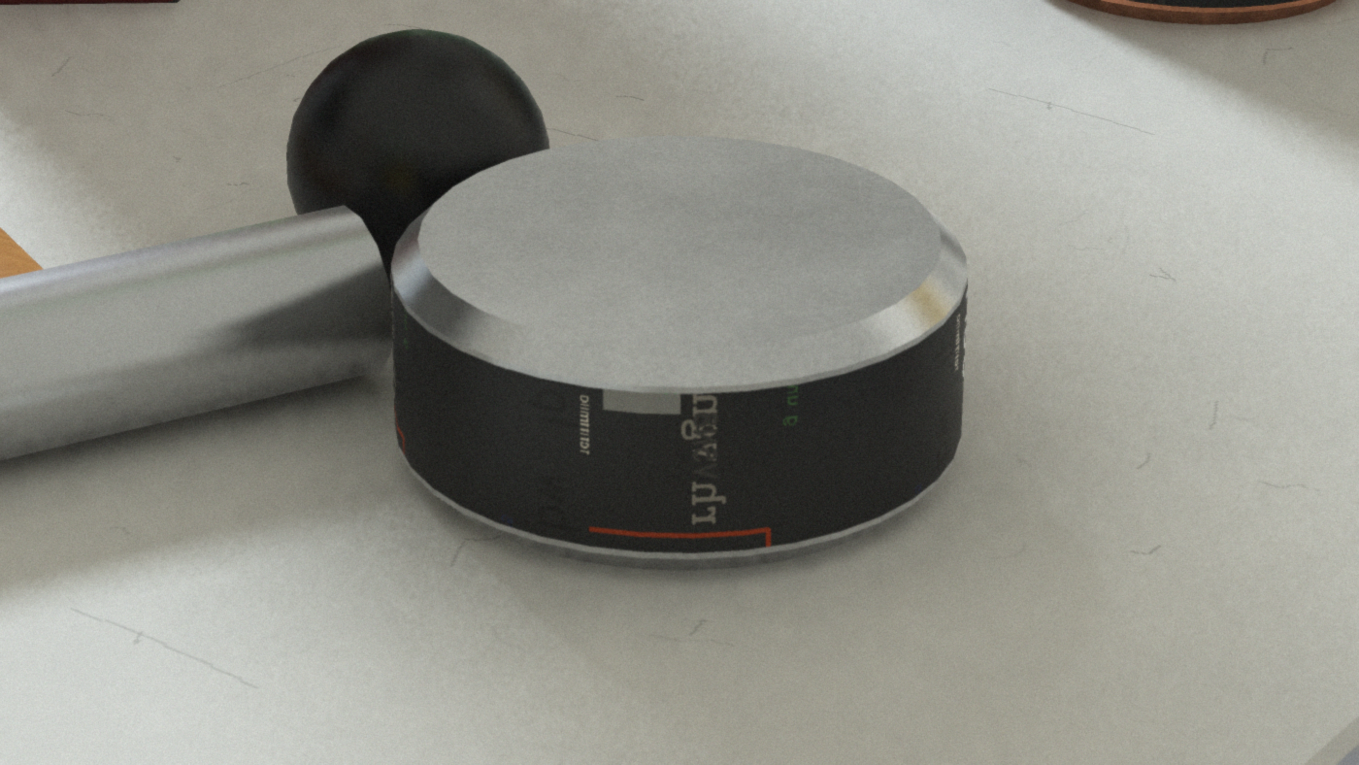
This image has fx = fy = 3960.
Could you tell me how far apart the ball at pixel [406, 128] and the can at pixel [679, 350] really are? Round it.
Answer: 9 centimeters
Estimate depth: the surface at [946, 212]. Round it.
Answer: 68 centimeters
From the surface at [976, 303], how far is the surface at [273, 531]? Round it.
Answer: 13 centimeters
